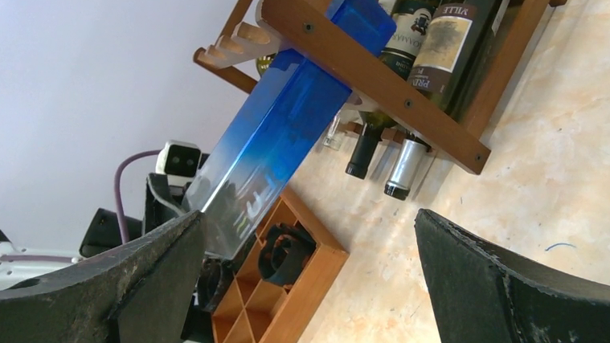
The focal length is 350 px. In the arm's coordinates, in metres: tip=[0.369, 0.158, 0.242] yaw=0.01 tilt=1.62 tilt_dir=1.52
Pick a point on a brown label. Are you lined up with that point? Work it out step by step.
Brown label: at (454, 15)
Where the gripper would land if lowered straight down: (546, 337)
Error right in the image ≈ 0.076 m (measured in the arm's xy plane; from this camera angle, the point appears left of the landing spot)
Error up in the image ≈ 0.291 m
Image right, in the arm's axes = (cos(yaw), sin(yaw)) = (cos(0.01), sin(0.01)) = (1.000, 0.010)
Image up, in the arm's axes = (-sin(yaw), cos(yaw)) = (-0.010, 1.000)
Move = error right * image right + error up * image up = 0.076 * (1.000, 0.010) + 0.291 * (-0.010, 1.000) = (0.073, 0.292) m
Target = tip + move = (0.369, 0.158) + (0.073, 0.292) = (0.442, 0.450) m
Distance to move = sqrt(0.073^2 + 0.292^2) = 0.301 m
Lined up (within 0.02 m)? 0.301 >= 0.02, so no
